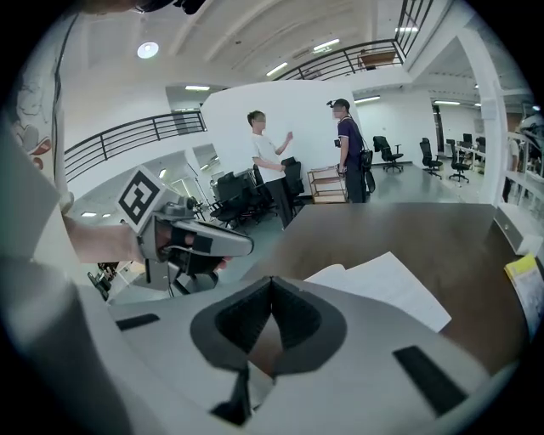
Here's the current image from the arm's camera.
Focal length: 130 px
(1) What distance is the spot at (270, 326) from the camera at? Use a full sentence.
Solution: The spot at (270, 326) sits 26.6 cm from the camera.
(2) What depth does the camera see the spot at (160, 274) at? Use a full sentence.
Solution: The picture puts the spot at (160, 274) at a depth of 13.1 cm.
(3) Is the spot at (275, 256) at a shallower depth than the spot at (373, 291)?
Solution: no
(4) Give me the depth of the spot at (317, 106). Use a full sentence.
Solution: The estimated depth of the spot at (317, 106) from the camera is 196.6 cm.
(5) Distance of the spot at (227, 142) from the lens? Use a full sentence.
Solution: By my estimate, the spot at (227, 142) is 344.9 cm from the camera.
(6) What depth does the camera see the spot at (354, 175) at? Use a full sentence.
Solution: The range from the camera to the spot at (354, 175) is 143.8 cm.
